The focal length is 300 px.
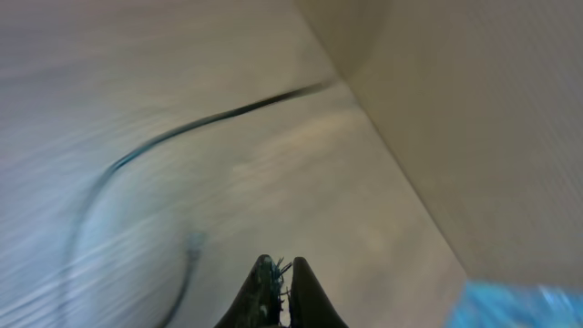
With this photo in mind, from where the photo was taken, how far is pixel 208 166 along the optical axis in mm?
391

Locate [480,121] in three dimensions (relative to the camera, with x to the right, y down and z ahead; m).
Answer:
(0.281, -0.060, 0.431)

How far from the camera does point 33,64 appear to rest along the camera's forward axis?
0.331 meters

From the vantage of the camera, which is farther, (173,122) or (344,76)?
(344,76)

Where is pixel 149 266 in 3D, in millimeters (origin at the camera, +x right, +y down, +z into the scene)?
(-156, 116, 329)

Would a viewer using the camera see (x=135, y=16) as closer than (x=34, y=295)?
No

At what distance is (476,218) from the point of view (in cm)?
51.6

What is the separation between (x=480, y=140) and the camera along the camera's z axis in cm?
44.5

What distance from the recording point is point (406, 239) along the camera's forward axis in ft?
1.687

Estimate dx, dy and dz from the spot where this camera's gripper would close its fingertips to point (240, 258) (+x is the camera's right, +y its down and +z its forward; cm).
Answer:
(-6.2, 8.7, 28.2)

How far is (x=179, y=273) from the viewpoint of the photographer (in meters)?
0.341

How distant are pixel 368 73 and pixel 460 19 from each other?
0.534 feet

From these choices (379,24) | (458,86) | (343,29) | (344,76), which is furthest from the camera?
(344,76)

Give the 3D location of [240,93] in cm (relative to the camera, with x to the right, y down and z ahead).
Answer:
(-7.2, -10.4, 44.4)

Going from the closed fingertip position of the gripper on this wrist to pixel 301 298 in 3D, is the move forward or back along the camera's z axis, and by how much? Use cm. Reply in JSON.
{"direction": "back", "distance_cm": 2.9}

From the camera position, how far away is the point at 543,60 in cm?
34.9

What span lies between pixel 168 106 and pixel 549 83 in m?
0.477

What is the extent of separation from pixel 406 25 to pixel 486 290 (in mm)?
514

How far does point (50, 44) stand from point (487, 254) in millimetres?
741

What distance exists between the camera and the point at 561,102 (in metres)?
0.357

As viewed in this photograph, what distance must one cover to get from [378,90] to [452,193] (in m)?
0.226

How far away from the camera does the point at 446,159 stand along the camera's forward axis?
0.500 meters

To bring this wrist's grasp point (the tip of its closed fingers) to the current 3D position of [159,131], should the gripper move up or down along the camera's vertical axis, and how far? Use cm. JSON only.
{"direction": "up", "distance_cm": 7.4}

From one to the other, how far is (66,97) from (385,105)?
0.470m

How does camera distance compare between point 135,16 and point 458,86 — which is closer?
point 135,16

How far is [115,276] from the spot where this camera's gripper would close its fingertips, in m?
0.298

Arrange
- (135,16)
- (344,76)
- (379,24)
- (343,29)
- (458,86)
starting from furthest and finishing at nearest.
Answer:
1. (344,76)
2. (343,29)
3. (379,24)
4. (458,86)
5. (135,16)
